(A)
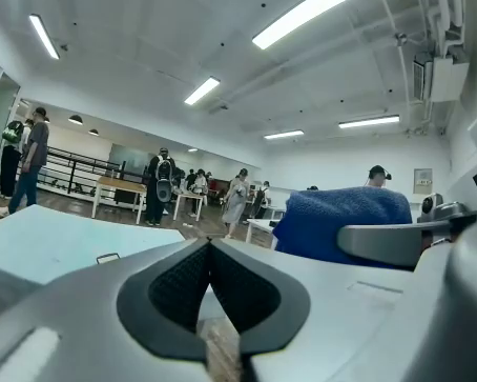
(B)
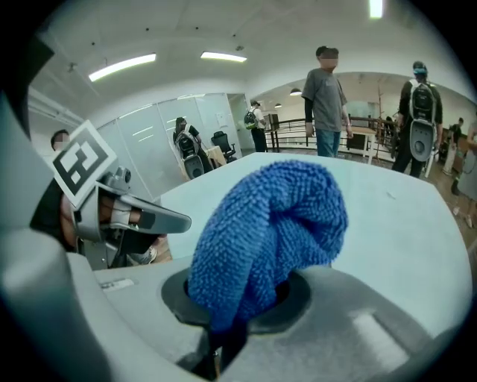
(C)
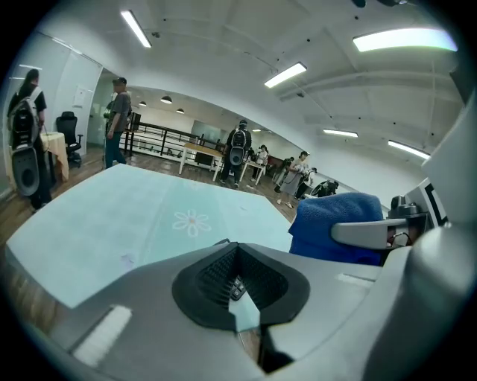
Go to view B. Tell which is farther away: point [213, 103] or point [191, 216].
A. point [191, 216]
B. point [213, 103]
B. point [213, 103]

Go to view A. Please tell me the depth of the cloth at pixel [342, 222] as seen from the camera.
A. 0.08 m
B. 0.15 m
B. 0.15 m

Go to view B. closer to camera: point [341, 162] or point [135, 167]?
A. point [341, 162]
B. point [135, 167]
A. point [341, 162]

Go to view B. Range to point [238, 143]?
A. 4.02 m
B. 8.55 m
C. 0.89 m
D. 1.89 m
A. 4.02 m

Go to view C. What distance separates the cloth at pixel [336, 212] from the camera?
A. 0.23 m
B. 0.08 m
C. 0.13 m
C. 0.13 m

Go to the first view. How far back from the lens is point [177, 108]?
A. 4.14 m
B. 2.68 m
A. 4.14 m

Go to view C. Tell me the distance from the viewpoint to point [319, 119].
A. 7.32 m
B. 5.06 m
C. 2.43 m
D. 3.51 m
D. 3.51 m

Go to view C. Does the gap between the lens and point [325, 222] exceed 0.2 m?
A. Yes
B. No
B. No

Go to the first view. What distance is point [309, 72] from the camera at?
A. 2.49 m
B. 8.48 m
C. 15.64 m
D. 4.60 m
A. 2.49 m

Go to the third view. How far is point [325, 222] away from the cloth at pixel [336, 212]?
0.02 m.

